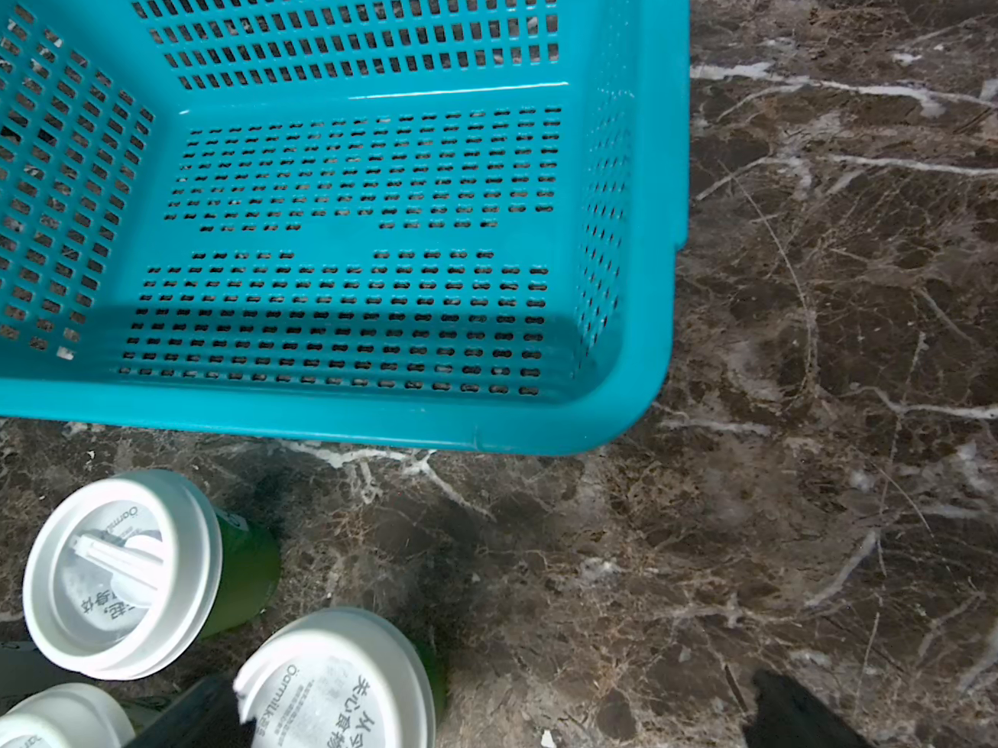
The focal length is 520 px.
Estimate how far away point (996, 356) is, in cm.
22.6
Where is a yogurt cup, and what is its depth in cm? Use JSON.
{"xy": [148, 569], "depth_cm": 19.5}
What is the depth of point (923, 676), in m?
0.20
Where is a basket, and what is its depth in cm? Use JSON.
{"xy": [280, 184], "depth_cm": 32.5}
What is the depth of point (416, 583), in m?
0.24
